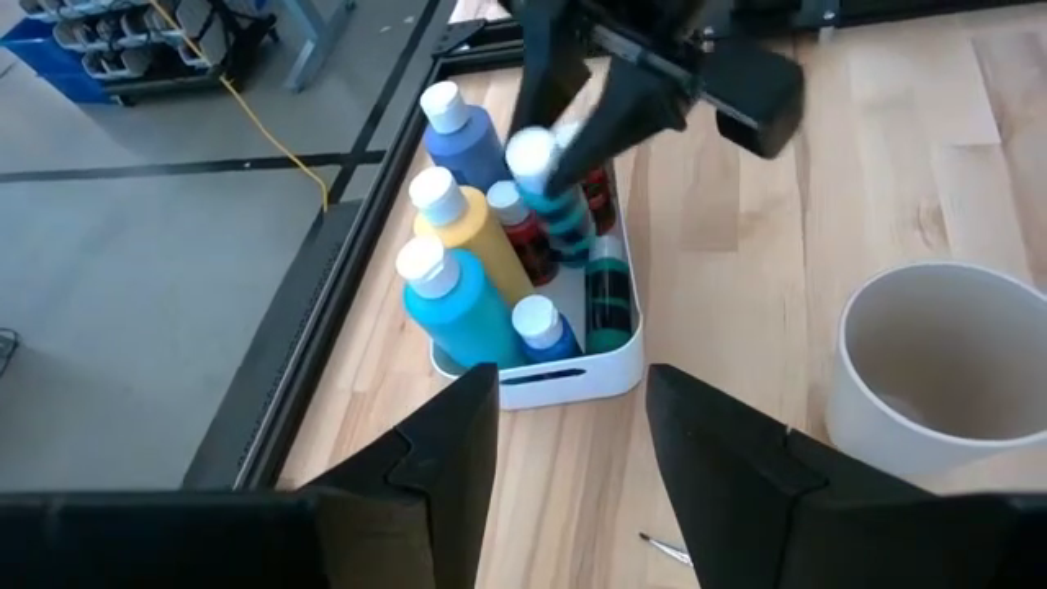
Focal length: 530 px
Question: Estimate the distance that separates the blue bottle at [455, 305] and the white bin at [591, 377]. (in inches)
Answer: 4.2 in.

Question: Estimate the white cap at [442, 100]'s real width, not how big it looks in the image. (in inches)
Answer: 1.0 in.

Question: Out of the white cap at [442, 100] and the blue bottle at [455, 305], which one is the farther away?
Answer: The white cap.

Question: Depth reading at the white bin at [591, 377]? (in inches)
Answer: 13.4 in.

